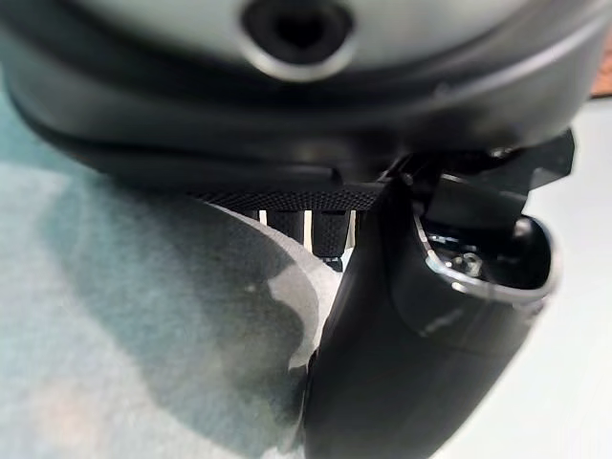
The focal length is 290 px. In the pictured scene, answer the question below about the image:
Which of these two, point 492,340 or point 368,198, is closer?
point 492,340

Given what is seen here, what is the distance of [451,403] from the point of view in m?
0.074

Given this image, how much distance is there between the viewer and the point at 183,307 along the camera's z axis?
0.081 metres

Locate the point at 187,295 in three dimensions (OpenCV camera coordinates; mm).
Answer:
(-38, 16, 83)

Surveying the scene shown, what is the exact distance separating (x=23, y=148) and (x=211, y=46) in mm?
56

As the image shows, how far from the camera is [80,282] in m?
0.068

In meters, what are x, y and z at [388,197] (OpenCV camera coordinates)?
(0.017, -0.011, 0.073)

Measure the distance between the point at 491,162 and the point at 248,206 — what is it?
0.069 meters

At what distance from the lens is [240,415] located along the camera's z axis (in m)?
0.084

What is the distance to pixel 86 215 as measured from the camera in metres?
0.074

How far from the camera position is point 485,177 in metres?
0.062

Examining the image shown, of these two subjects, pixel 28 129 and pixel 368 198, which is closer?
pixel 28 129

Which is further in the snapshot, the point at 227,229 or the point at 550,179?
the point at 227,229

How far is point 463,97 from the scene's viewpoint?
53 millimetres

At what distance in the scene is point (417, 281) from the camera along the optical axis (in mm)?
64

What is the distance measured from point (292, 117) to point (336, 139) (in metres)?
0.010

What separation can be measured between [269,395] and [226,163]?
7.2 cm

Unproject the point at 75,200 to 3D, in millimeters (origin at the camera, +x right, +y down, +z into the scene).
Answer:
(-62, -10, 73)

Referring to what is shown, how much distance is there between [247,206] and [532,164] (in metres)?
0.077

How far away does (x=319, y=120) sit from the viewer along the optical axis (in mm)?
56
